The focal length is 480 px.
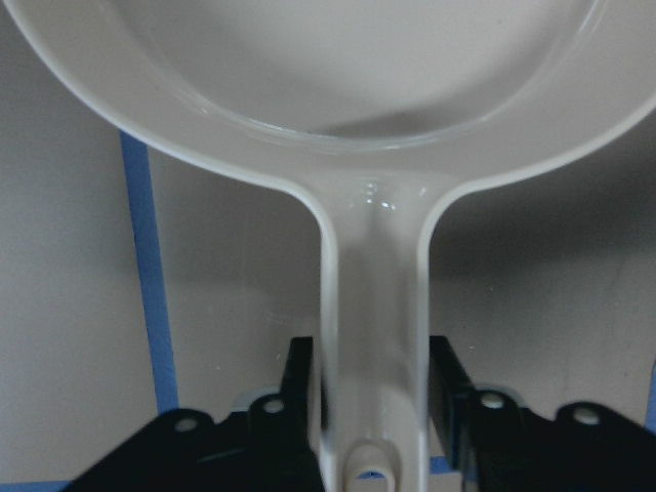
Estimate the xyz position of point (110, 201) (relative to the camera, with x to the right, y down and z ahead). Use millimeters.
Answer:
(-93, -18, 197)

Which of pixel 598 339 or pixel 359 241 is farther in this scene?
pixel 598 339

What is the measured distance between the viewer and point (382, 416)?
0.484ft

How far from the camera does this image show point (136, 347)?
0.701 ft

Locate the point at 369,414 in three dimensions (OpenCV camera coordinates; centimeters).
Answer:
(1.0, 5.2, 14.8)

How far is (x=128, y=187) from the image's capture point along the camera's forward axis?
0.196 m

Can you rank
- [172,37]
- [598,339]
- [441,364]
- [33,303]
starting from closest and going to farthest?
[441,364] < [172,37] < [33,303] < [598,339]

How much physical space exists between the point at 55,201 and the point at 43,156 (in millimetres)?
18

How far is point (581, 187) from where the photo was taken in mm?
210

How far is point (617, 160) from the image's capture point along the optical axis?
20.8 centimetres

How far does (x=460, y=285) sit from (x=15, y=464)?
0.735 ft

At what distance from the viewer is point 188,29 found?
0.561ft

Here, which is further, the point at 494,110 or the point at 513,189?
the point at 513,189

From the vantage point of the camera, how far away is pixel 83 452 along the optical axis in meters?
0.225

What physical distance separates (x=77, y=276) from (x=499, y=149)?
0.176 metres

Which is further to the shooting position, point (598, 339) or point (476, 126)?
point (598, 339)

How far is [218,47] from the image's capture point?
0.174 metres

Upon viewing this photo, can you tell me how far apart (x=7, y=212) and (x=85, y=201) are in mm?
32

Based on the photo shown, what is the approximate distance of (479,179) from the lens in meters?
0.139

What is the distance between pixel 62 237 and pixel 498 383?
0.680 ft

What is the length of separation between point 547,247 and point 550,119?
0.250 feet

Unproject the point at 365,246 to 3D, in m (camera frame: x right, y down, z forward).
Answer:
(0.009, 0.001, 0.148)

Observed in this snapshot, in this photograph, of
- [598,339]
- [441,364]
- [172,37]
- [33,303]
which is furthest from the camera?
[598,339]
